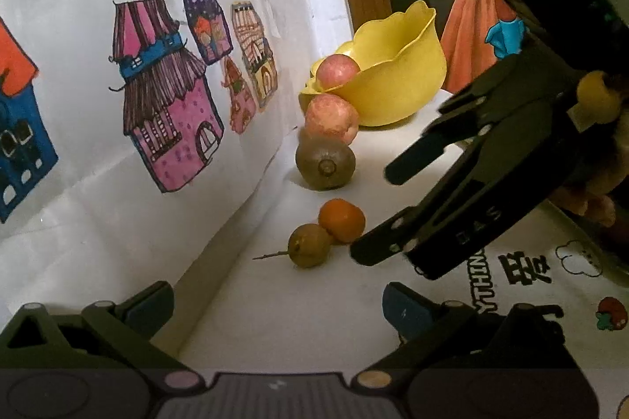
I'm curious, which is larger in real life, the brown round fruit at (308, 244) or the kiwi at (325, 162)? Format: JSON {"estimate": "kiwi"}
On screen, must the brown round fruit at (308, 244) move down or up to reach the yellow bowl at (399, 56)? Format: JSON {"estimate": "up"}
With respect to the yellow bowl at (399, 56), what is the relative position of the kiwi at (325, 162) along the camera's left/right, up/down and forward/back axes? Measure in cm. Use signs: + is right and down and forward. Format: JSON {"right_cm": -8.9, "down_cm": 12.2, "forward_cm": -2.7}
